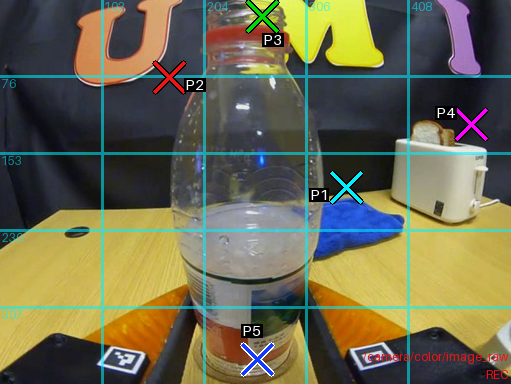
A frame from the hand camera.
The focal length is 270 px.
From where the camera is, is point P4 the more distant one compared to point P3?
yes
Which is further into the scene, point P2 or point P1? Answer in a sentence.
Point P1 is deeper.
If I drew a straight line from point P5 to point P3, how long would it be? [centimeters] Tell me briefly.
About 18.8 cm, straight-line.
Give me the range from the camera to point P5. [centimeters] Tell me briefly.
12.1 cm or so.
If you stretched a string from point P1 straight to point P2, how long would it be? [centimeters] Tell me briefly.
Just about 47.3 cm.
